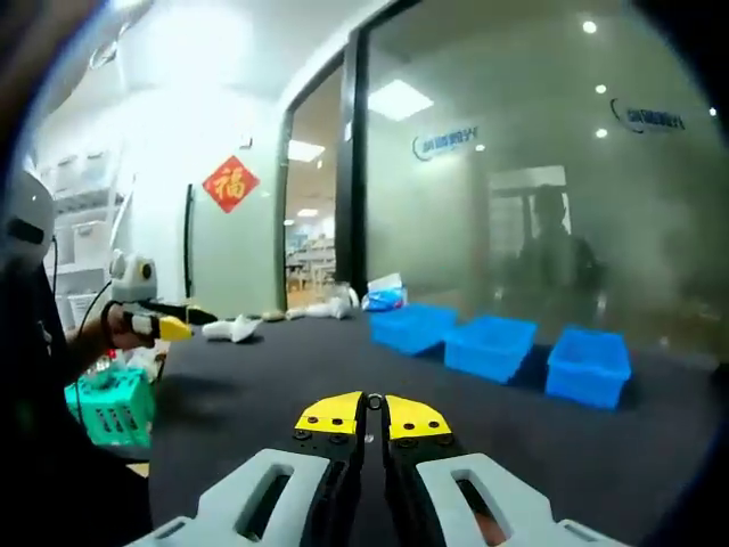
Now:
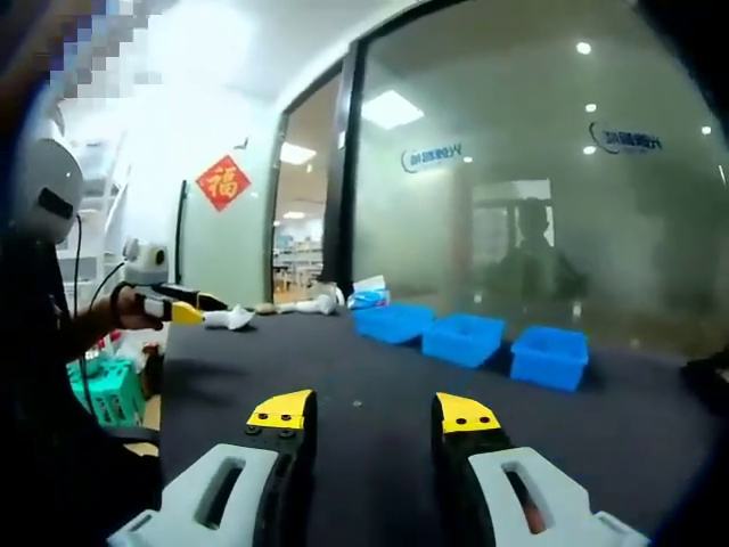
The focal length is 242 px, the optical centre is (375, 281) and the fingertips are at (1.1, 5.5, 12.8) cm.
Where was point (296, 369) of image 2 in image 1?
[305, 384]
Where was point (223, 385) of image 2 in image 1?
[224, 402]
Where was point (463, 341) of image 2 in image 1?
[490, 349]
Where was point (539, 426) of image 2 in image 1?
[581, 454]
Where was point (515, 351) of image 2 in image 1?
[551, 363]
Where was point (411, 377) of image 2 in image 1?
[432, 393]
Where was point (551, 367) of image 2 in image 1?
[591, 381]
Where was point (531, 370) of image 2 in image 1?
[568, 386]
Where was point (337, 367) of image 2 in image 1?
[349, 381]
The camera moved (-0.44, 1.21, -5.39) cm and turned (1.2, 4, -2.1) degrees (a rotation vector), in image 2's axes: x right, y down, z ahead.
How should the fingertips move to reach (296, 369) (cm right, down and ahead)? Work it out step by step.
Same point in image 1: (305, 384)
Lens distortion: too large to triangulate
Depth by eye: about 33.1 cm
Right of the camera: about -11.8 cm
Down from the camera: about 13.3 cm
Offset = (right, down, depth) - fingertips = (-11.8, 13.3, 33.1) - (1.1, 5.5, 12.8) = (-12.9, 7.8, 20.3) cm
Between the fingers? no
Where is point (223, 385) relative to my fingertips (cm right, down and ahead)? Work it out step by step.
Same point in image 1: (224, 402)
Lens distortion: too large to triangulate
Depth by eye: about 25.0 cm
Right of the camera: about -20.0 cm
Down from the camera: about 13.8 cm
Offset = (right, down, depth) - fingertips = (-20.0, 13.8, 25.0) - (1.1, 5.5, 12.8) = (-21.1, 8.3, 12.2) cm
Between the fingers? no
